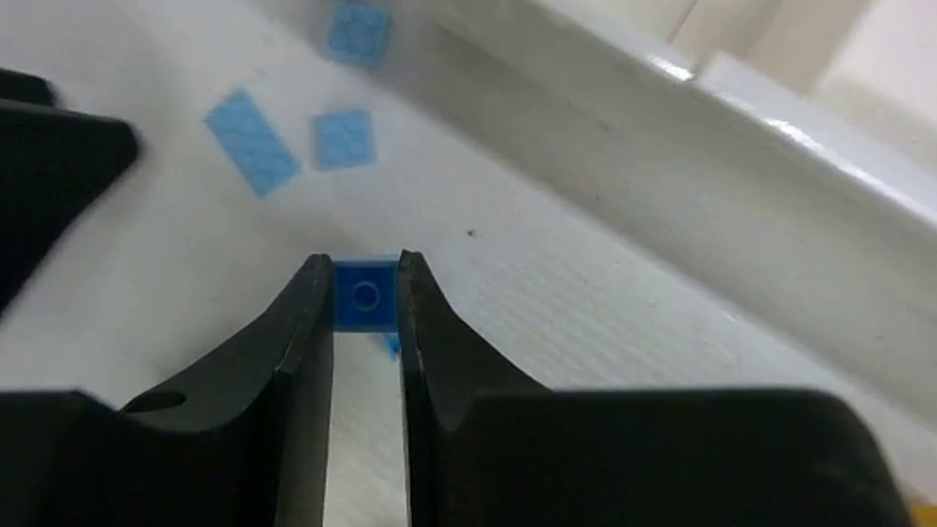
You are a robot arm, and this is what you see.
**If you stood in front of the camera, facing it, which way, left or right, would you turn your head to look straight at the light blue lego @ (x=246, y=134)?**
right

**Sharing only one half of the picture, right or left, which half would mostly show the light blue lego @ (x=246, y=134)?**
left

